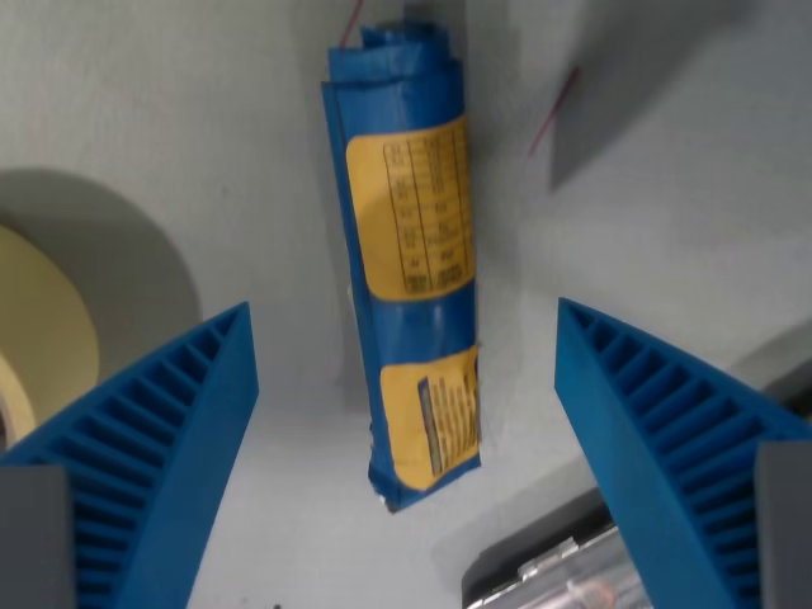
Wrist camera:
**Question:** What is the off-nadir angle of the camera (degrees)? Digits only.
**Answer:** 25

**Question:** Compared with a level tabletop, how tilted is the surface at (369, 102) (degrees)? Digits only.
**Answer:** 21

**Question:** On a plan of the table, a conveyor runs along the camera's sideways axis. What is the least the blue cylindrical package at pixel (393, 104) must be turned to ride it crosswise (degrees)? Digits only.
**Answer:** 4

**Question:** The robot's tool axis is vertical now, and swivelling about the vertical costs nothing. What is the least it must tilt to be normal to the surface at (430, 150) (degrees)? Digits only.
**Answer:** 15

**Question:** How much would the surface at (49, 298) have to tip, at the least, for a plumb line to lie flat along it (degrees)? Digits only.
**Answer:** 1

